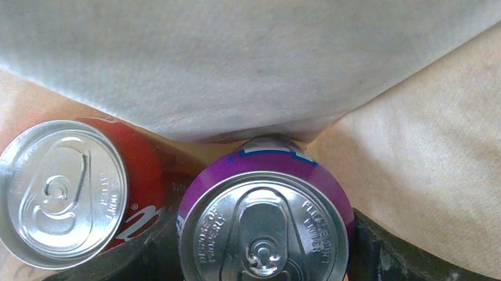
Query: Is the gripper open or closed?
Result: Open, around a can
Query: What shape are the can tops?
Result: They are round.
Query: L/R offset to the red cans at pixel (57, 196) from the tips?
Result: It comes to 3.0 inches to the left.
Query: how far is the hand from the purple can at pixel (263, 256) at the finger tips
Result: I'd put it at 1.2 inches.
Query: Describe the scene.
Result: Two drink cans, one red and one purple, are seen from above with their silver tops facing the camera. Pale grey material hangs across the top, and a tan, wrinkled surface lies to the right. Dark parts of the gripper show along the bottom edge.
